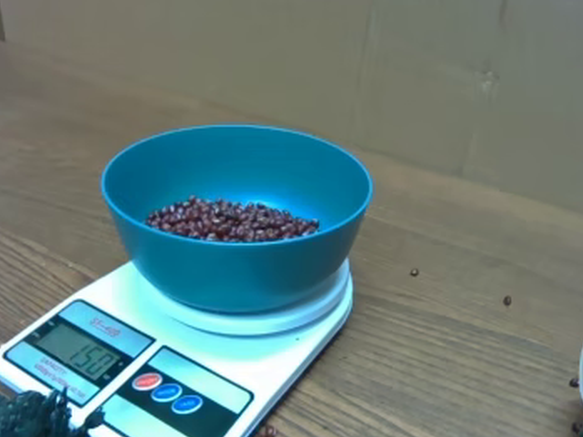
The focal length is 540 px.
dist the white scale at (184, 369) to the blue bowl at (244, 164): 174 millimetres
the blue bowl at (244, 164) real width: 136 millimetres
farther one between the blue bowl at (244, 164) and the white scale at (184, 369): the blue bowl
